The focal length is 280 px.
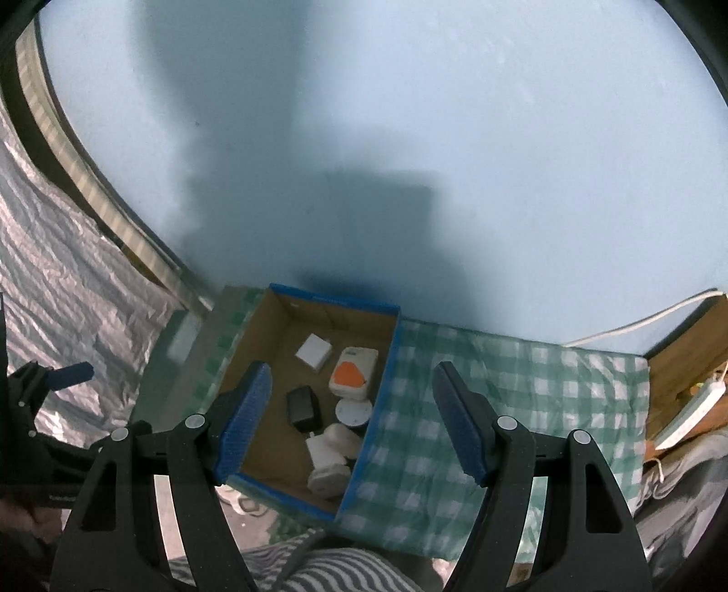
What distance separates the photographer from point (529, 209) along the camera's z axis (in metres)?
0.251

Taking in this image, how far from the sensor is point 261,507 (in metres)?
0.844

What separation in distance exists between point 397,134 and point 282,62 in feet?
0.451

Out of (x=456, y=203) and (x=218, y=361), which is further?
(x=218, y=361)

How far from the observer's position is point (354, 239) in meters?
0.385

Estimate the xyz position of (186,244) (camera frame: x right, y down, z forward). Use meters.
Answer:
(-0.376, -0.115, 0.549)

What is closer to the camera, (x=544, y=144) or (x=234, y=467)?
(x=234, y=467)

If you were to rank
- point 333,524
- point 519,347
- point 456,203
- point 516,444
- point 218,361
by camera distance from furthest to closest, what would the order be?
1. point 218,361
2. point 519,347
3. point 333,524
4. point 456,203
5. point 516,444

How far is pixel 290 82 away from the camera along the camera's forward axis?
0.214m

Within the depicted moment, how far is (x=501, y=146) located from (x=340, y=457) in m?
0.439

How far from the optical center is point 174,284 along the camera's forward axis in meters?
0.598

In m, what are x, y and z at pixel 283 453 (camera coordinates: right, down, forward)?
(-0.115, 0.263, 0.404)

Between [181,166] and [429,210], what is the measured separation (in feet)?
1.225

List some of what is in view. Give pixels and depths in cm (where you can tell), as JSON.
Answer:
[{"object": "white power strip", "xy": [687, 412]}, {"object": "white square adapter", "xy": [314, 353], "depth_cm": 47.4}, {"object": "white round disc", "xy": [353, 413], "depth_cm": 39.9}, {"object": "blue-rimmed cardboard box", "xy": [335, 300], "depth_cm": 43.7}, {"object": "black charger", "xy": [303, 406], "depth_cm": 40.0}, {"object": "green checked cloth", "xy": [510, 401], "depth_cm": 39.5}]

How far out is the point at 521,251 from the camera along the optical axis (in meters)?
0.300

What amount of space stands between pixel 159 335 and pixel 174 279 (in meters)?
0.176

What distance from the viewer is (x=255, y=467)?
393 mm

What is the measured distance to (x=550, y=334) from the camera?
16.15 inches
